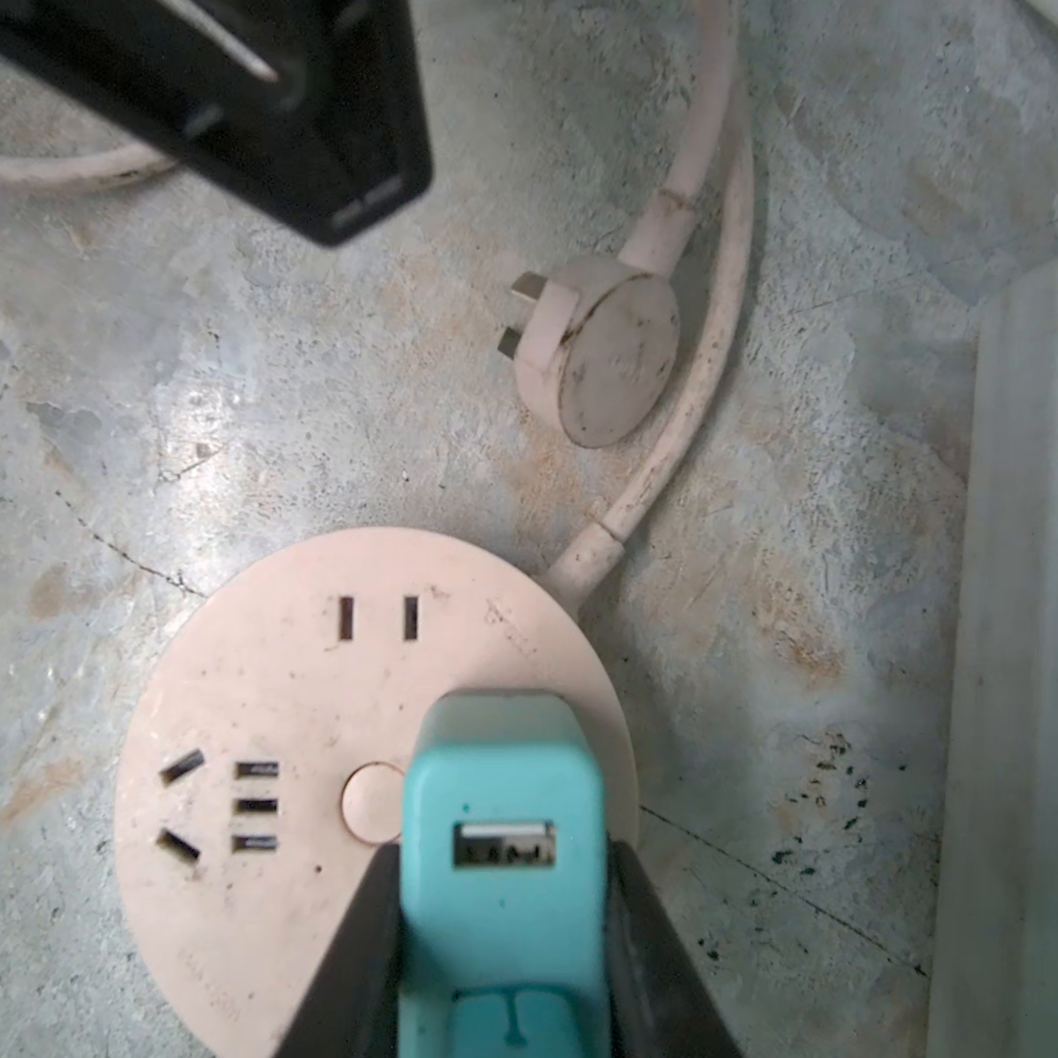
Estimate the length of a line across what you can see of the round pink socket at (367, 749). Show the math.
Real size ≈ 9.9 cm
Edges: (123, 903), (572, 620)
Size in pixels = sqrt((572 - 123)^2 + (903 - 620)^2) = 531 px
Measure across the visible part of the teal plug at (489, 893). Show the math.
Real size ≈ 2.5 cm
Edges: (401, 893), (605, 893)
Size in pixels = 605 - 401 = 204 px
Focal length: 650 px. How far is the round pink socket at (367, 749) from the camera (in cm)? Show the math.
Depth = focal length * real size / size in pixels = 650 * 9.9 / 531 = 12.1 cm
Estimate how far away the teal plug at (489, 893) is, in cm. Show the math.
Depth = focal length * real size / size in pixels = 650 * 2.5 / 204 = 8.0 cm
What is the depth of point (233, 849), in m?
0.123
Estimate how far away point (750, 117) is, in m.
0.166
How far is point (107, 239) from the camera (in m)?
0.164
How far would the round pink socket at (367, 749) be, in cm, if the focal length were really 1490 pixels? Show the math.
Depth = focal length * real size / size in pixels = 1490 * 9.9 / 531 = 27.8 cm
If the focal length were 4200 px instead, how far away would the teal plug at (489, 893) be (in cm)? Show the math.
Depth = focal length * real size / size in pixels = 4200 * 2.5 / 204 = 51.5 cm
